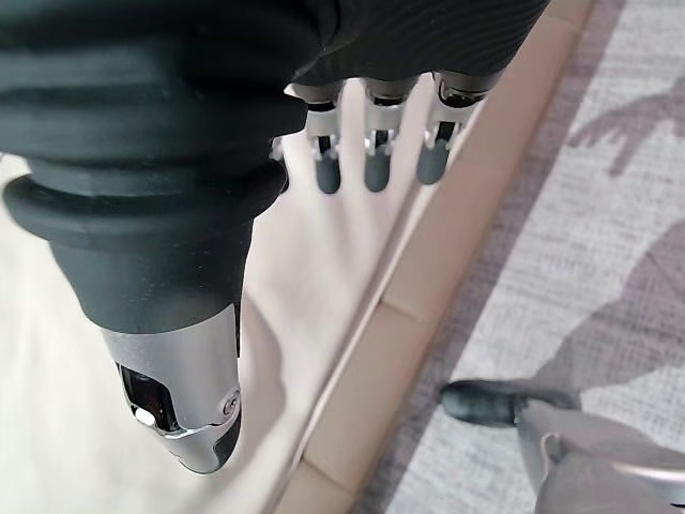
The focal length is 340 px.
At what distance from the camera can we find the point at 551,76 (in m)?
0.42

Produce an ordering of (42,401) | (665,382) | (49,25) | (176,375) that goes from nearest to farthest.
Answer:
(49,25), (176,375), (42,401), (665,382)

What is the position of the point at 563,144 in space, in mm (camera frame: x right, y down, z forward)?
(445, -242, 627)

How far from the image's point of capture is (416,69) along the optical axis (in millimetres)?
95

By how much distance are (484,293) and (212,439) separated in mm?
608

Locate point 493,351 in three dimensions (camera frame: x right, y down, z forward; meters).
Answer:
(0.292, 0.135, 0.582)

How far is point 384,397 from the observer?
15.24 inches

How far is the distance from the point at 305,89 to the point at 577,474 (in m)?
0.37

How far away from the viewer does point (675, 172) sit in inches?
22.13

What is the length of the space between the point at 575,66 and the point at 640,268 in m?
0.41

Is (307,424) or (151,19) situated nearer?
(151,19)

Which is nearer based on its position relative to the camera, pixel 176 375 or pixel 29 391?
pixel 176 375

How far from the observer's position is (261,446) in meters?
0.32

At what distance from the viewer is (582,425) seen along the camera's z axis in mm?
406

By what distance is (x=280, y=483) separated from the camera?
352mm

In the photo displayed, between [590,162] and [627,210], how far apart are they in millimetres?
107

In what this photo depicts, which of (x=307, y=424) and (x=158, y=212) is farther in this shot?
(x=307, y=424)

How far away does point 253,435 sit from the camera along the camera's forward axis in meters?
0.31

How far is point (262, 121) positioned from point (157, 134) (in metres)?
0.02

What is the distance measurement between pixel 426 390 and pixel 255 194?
613 millimetres

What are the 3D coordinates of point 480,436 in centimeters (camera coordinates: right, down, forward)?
(25.8, 27.1, 56.0)

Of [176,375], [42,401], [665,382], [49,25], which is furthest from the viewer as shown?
[665,382]

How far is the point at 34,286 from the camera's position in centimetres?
27.7
